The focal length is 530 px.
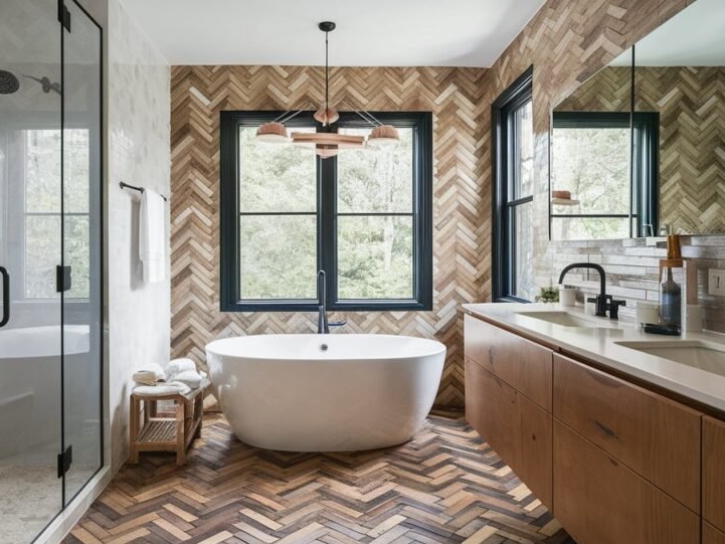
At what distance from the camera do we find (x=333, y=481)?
2709 millimetres

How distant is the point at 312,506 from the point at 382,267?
2.02m

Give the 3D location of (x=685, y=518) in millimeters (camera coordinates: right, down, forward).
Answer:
(663, 509, 1132)

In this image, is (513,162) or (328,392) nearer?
(328,392)

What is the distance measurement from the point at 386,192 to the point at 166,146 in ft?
5.48

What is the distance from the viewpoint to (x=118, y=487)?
102 inches

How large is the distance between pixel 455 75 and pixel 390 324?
1926 mm

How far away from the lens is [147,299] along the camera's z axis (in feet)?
10.8

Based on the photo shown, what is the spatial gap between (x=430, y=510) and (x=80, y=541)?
1502 millimetres

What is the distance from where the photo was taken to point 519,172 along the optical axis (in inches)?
146

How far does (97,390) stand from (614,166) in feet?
8.62

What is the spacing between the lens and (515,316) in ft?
7.70

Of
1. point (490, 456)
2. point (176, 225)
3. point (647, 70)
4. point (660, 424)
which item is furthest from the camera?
point (176, 225)

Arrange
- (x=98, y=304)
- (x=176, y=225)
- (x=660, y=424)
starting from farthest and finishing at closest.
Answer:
(x=176, y=225), (x=98, y=304), (x=660, y=424)

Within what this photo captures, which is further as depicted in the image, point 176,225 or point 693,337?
point 176,225

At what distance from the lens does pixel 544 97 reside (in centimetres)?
308

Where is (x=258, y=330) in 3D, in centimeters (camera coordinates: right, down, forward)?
(-78, 44, 389)

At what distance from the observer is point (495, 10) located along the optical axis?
309cm

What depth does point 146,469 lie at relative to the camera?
9.21 ft

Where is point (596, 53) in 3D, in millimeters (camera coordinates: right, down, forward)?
(1059, -991, 2474)

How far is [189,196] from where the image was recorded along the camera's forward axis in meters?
3.85

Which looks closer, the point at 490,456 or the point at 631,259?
the point at 631,259

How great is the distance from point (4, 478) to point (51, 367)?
452mm
